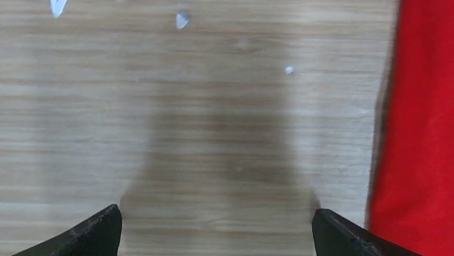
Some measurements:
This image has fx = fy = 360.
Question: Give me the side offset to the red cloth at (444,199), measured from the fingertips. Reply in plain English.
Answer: The lateral shift required before the jaws line up with the red cloth at (444,199) is 9 centimetres right.

